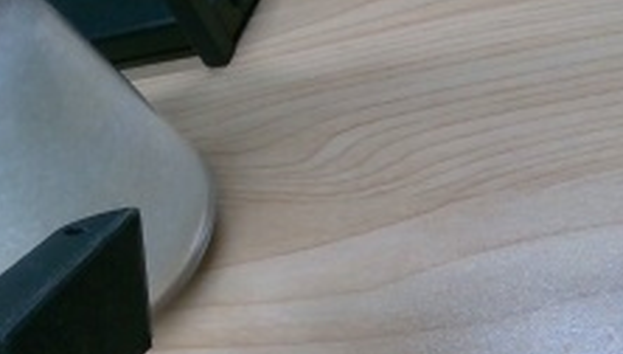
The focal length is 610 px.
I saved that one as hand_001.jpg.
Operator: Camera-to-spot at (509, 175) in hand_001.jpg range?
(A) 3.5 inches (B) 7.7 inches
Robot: (B)
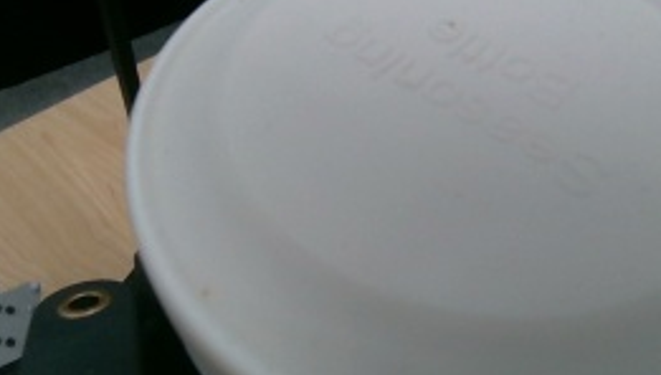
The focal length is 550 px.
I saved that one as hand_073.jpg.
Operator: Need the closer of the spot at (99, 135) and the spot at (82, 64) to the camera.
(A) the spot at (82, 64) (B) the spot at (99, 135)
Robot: (B)
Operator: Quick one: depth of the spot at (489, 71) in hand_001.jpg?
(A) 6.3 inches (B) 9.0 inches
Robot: (B)
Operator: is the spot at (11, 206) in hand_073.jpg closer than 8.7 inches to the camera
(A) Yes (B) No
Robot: (B)
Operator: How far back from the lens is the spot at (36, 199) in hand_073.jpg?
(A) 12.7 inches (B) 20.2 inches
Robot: (B)
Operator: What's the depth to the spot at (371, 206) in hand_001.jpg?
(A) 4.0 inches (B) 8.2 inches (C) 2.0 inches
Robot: (B)
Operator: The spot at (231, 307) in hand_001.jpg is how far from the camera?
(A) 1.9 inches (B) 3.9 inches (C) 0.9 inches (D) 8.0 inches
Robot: (D)
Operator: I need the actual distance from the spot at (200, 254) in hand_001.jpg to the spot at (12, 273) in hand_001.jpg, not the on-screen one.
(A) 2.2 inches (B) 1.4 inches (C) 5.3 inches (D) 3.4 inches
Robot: (C)
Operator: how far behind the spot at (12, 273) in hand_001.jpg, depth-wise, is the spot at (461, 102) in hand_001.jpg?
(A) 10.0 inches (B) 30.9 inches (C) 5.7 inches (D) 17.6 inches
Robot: (C)
